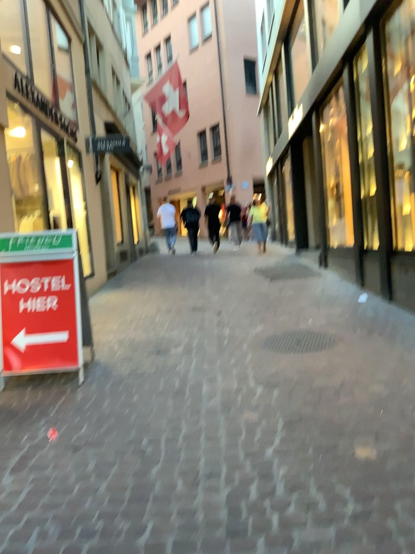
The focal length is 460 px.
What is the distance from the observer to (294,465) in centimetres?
225

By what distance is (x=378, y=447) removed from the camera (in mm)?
2320

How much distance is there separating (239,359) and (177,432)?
4.67 feet

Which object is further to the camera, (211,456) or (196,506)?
(211,456)

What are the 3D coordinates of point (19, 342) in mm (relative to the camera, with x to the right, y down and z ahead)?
(-1433, 543, 3518)

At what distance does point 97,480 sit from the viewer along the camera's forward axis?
7.36 feet

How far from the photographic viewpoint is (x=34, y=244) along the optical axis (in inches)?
146

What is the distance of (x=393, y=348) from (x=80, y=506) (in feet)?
9.31

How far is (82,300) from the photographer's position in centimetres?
395

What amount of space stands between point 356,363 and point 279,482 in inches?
68.1

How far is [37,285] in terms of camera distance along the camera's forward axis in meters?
3.57

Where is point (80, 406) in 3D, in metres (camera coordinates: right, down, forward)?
(-0.88, 0.94, 3.19)

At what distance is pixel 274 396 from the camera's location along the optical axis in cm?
316

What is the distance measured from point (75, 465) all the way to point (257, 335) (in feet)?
8.80

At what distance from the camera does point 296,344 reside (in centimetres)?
433

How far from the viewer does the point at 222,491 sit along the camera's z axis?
6.90 ft

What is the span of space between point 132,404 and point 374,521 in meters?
1.81

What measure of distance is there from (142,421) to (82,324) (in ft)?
4.45

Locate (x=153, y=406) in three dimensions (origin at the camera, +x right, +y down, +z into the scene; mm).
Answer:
(-362, 926, 3135)
